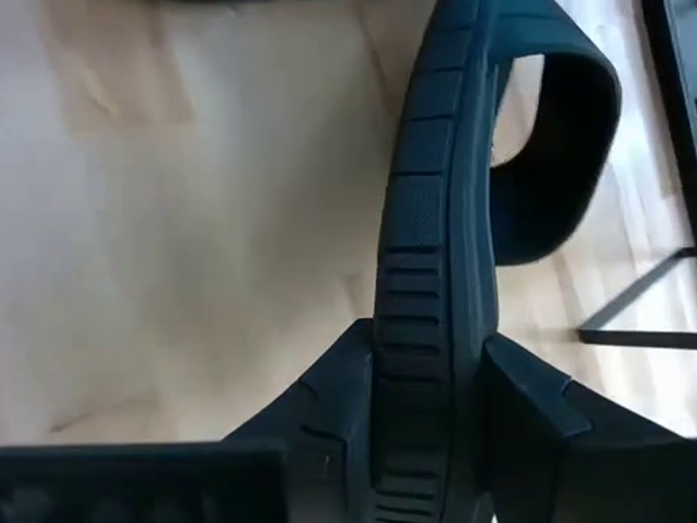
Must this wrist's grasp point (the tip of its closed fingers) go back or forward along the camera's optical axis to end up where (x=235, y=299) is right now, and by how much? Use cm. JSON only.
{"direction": "forward", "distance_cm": 8.4}

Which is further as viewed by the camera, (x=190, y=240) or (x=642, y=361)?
(x=642, y=361)

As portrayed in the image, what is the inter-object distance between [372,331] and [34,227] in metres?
0.125

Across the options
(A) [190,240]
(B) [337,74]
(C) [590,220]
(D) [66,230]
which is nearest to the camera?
(D) [66,230]

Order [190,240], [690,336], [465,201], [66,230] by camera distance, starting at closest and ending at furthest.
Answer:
1. [465,201]
2. [66,230]
3. [190,240]
4. [690,336]

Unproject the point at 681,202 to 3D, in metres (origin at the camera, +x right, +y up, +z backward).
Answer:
(0.324, 0.057, -0.434)

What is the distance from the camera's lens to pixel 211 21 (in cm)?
19.8

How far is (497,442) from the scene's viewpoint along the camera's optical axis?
81mm

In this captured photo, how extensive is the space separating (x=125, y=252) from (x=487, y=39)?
0.452 ft

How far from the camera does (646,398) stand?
372mm

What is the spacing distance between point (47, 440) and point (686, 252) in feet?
1.655

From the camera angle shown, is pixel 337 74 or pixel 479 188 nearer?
pixel 479 188

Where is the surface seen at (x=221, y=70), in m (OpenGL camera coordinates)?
(-0.052, 0.078, -0.198)

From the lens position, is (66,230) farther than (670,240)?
No

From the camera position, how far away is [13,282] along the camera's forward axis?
0.155 meters

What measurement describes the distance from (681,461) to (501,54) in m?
0.092

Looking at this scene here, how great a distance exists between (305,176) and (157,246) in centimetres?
7.0

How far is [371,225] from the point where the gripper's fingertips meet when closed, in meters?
0.129

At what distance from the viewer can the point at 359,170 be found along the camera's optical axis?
231 millimetres

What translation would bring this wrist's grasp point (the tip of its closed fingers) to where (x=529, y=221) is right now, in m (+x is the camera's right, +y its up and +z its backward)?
(0.057, 0.035, -0.086)

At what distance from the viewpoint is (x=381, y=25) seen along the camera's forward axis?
24.7cm

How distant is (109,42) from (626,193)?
14.80 inches

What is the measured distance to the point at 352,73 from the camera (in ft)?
0.768

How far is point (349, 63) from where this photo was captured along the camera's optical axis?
9.19 inches

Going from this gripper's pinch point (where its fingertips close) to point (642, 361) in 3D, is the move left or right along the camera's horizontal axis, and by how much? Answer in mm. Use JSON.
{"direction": "right", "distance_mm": 224}

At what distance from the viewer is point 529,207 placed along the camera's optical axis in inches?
7.75

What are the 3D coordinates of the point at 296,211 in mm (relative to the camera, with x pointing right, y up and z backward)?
(-22, 22, -211)
